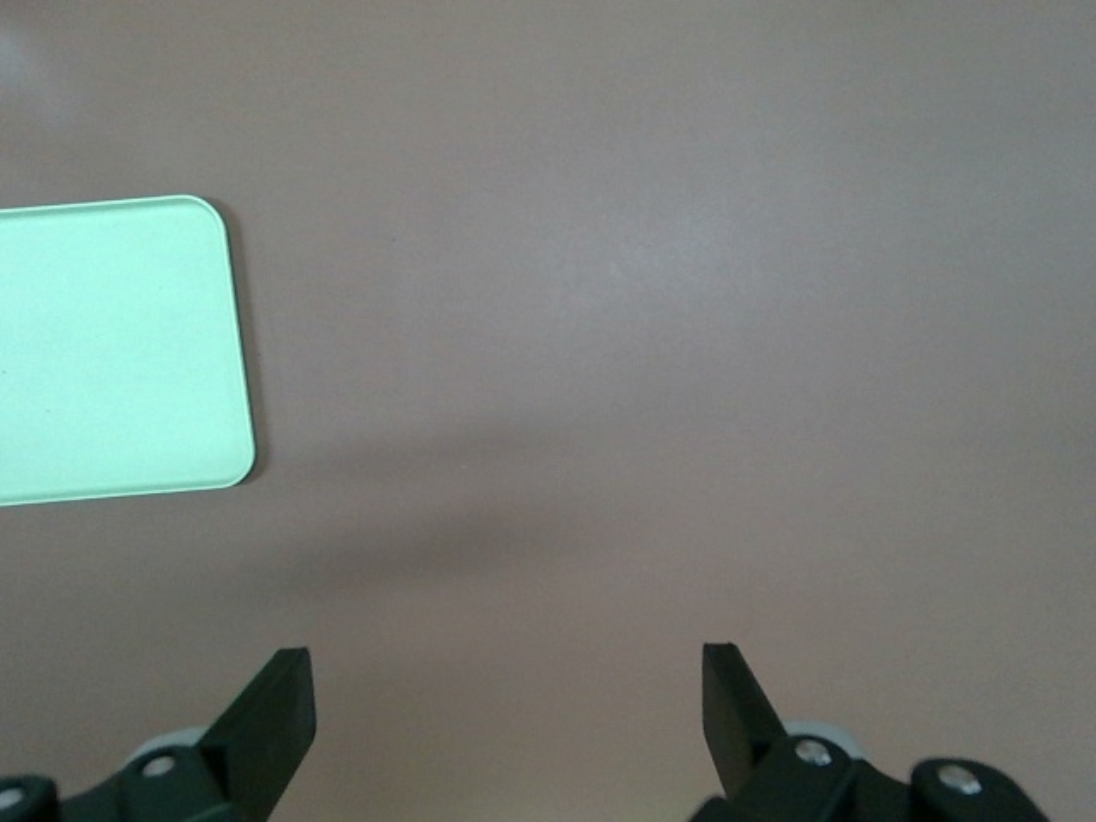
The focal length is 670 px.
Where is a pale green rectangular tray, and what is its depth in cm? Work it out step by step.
Position in the image: (124, 384)
Edges: (105, 203), (128, 493)
Apparent size = √((128 - 105)² + (493 - 203)²) = 291 px
Physical size ≈ 26.6 cm
Depth = focal length · physical size / apparent size = 670 · 26.6 / 291 = 61.2 cm
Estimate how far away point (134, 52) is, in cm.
57.7
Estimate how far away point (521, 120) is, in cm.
58.4
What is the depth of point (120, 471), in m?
0.617
